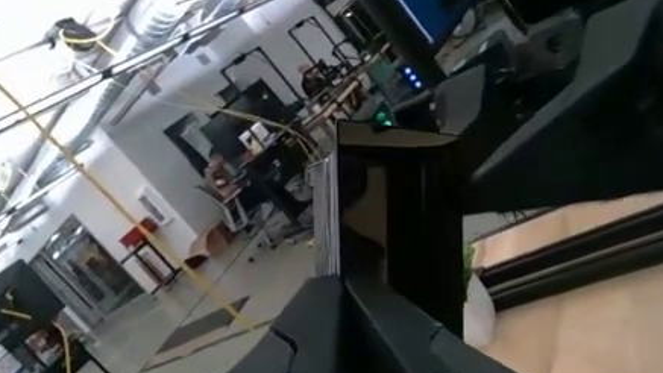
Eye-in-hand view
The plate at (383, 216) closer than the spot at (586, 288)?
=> yes
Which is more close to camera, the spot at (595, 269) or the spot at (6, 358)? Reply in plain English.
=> Looks like the spot at (595, 269).
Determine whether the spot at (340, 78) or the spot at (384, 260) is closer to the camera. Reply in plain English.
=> The spot at (384, 260) is nearer the lens.
